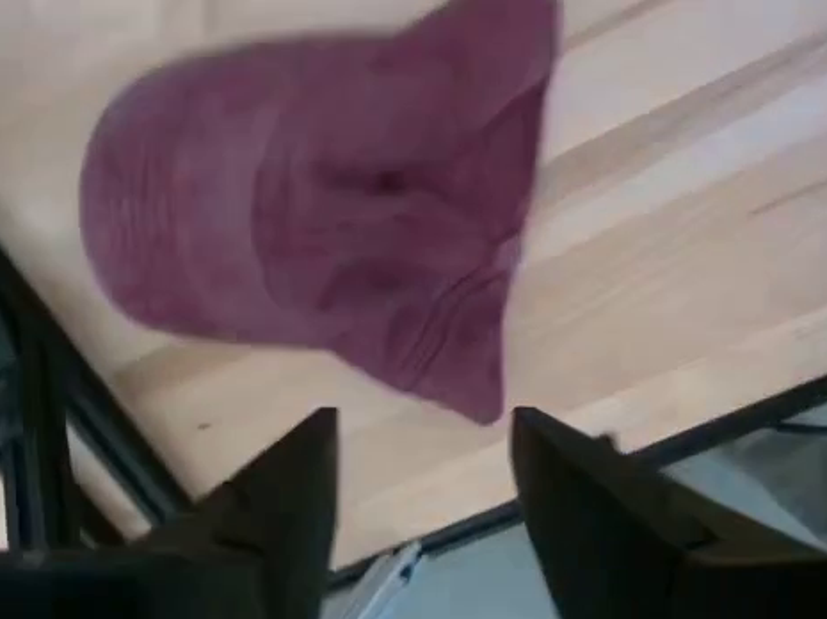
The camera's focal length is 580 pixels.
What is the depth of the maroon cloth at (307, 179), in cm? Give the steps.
Physical size ≈ 21.8 cm
Endpoints: (90, 147), (526, 212)
Size in pixels = √((526 − 90)² + (212 − 147)²) = 441 px
Depth = focal length × physical size / size in pixels = 580 × 21.8 / 441 = 28.7 cm
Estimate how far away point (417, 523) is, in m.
0.37
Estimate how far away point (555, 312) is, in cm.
31.6
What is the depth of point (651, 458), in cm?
35.2
